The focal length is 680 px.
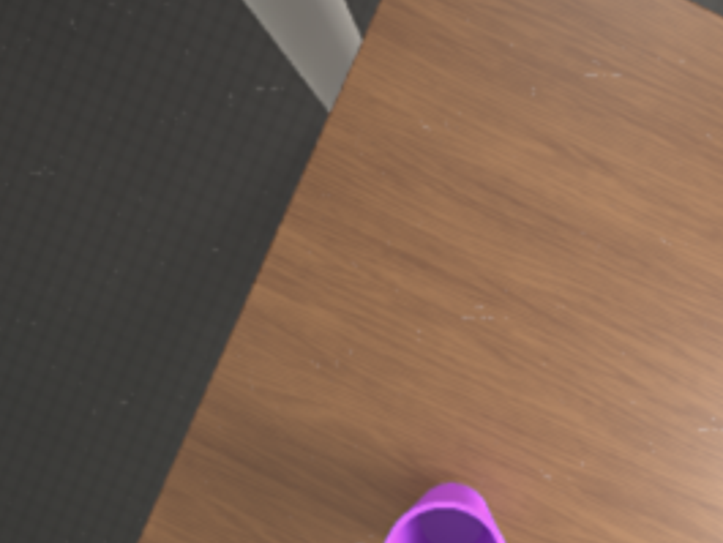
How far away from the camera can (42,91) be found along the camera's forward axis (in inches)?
52.32

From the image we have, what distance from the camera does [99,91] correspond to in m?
1.310

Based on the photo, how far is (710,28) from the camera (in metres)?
0.432

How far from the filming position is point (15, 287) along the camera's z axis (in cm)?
131.8

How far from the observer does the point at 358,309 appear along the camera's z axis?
0.462 metres

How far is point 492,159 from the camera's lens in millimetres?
452

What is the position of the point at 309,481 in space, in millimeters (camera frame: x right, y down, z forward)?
(-33, 146, 461)

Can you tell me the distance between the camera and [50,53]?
133.0 cm

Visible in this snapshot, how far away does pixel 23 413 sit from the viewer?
1.301m

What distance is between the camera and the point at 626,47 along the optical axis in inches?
17.37
